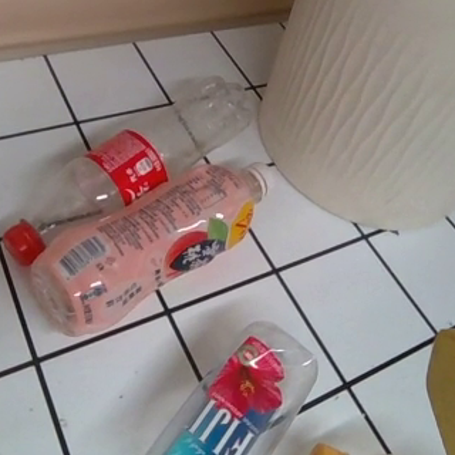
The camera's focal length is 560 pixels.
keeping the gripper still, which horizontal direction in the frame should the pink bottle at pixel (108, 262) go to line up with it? Right
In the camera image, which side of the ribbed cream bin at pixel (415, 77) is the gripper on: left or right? Left
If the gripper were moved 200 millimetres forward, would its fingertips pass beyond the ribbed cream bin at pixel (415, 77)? No
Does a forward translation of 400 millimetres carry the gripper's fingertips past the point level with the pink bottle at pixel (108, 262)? Yes
